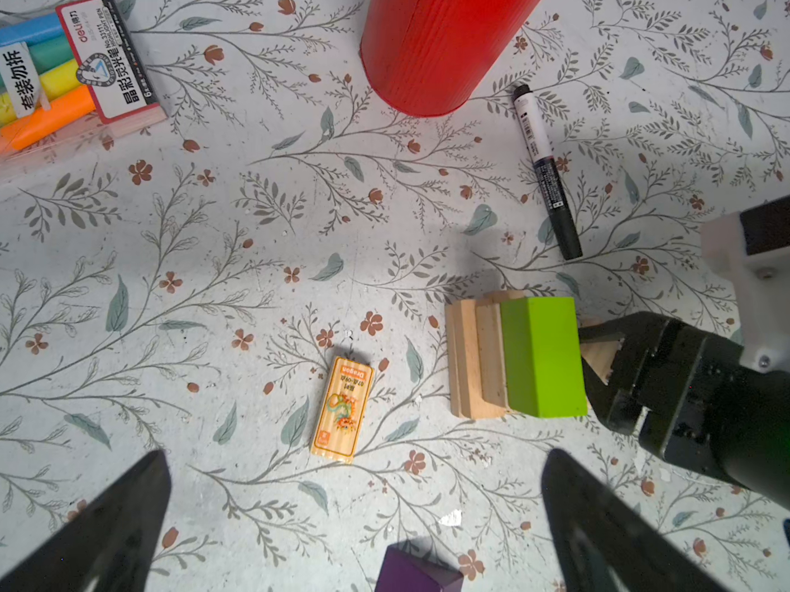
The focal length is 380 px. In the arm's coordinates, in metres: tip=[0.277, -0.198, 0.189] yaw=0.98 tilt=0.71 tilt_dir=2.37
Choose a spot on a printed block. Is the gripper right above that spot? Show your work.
Printed block: at (341, 409)
Spot straight below the gripper: (311, 396)
Offset right in the image ≈ 0.019 m
Offset up in the image ≈ -0.007 m
Image right, in the arm's axes = (cos(yaw), sin(yaw)) = (cos(0.98), sin(0.98)) = (0.557, 0.830)
Image up, in the arm's axes = (-sin(yaw), cos(yaw)) = (-0.830, 0.557)
Move = offset right × image right + offset up × image up = 0.019 × (0.557, 0.830) + (-0.007) × (-0.830, 0.557) = (0.016, 0.012) m
Goal = tip + move = (0.277, -0.198) + (0.016, 0.012) = (0.293, -0.186) m
Length of the move = √(0.016² + 0.012²) = 0.02000 m
Lined up (within 0.02 m)? 0.02000 ≥ 0.02, so no
